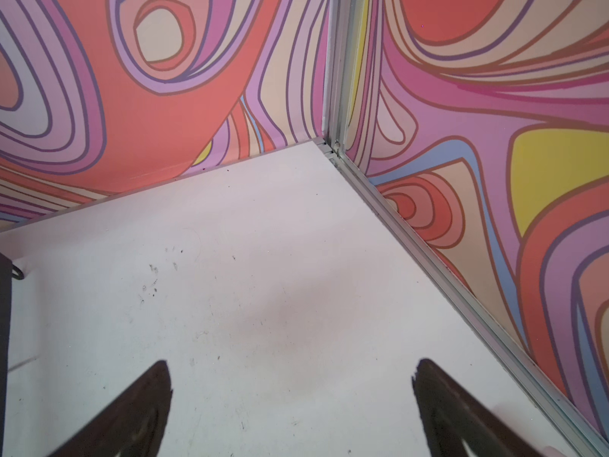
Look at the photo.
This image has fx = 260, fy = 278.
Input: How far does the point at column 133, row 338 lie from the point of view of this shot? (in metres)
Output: 0.258 m
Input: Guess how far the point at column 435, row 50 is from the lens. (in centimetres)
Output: 28.9 cm
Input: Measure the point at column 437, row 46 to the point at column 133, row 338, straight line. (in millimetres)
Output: 436 mm
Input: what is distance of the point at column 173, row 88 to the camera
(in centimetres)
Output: 36.5 cm
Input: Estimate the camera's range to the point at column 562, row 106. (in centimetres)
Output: 21.0 cm
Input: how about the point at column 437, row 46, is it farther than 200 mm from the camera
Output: yes
